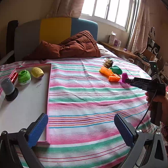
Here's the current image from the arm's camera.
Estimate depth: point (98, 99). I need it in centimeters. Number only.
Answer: 24.8
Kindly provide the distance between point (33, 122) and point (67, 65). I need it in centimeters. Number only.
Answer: 34.8
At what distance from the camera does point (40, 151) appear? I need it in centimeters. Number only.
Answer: 9.9
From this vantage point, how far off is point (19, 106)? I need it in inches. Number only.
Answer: 6.5
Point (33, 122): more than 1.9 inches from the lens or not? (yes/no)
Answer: yes
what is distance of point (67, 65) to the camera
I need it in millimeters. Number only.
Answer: 391
